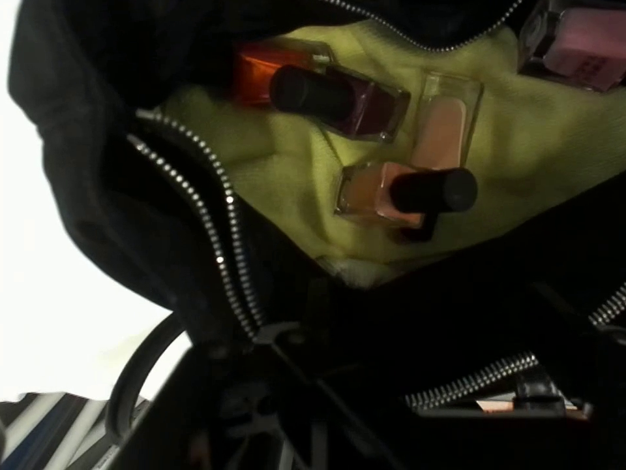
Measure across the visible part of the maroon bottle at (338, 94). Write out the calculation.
True span: about 2.7 cm
Endpoints: (326, 127), (348, 69)
Span in the image = sqrt((348 - 326)^2 + (127 - 69)^2) = 62 px
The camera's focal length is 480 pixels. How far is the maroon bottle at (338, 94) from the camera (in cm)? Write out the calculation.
Distance from the camera = focal length * true span / span in the image = 480 * 2.7 / 62 = 20.9 cm
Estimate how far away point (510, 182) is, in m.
0.237
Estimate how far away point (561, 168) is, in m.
0.231
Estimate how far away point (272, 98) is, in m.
0.177
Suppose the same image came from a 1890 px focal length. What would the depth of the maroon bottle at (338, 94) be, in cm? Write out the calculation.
Distance from the camera = focal length * true span / span in the image = 1890 * 2.7 / 62 = 82.3 cm
